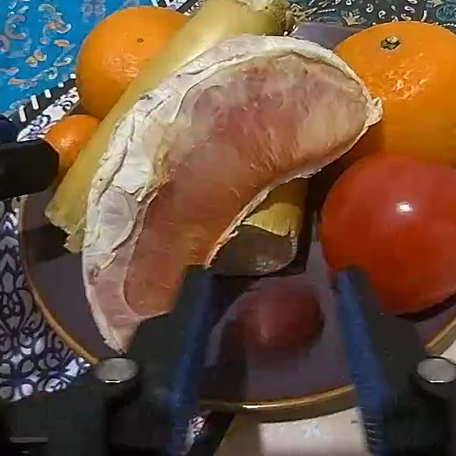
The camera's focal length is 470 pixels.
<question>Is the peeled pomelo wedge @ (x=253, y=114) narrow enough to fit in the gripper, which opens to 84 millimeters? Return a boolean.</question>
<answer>true</answer>
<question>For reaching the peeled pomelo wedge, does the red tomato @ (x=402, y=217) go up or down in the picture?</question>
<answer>up</answer>
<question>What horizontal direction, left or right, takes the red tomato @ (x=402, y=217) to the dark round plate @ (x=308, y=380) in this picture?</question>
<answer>left</answer>
